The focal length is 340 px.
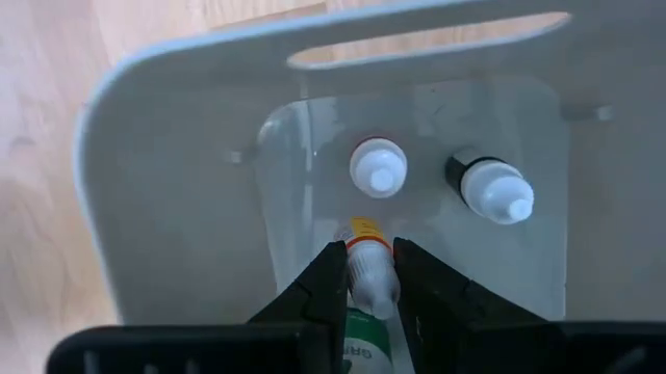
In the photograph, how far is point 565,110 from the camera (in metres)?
0.122

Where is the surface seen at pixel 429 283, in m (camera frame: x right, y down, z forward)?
(0.021, 0.021, 0.075)

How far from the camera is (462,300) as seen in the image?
0.066m

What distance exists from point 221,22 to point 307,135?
54 millimetres

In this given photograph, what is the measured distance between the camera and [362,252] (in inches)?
3.68

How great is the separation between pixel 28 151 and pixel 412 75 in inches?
6.60

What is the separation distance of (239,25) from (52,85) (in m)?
0.085

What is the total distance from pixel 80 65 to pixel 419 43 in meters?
0.136

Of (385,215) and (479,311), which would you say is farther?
(385,215)

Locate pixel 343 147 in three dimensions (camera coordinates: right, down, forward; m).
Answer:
(0.003, -0.017, 0.132)

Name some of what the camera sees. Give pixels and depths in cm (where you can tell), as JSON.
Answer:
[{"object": "red collar", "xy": [379, 169]}, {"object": "white cap", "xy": [372, 272], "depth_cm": 8.8}]

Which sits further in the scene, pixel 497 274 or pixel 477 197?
pixel 497 274

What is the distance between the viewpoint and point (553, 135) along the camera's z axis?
4.90 inches

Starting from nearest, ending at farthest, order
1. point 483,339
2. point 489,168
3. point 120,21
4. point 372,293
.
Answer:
point 483,339 → point 372,293 → point 489,168 → point 120,21

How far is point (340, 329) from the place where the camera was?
7.3 centimetres

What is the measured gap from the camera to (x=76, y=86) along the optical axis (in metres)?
0.139

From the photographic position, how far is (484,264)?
0.139m

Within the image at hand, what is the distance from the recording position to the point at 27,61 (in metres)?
0.138
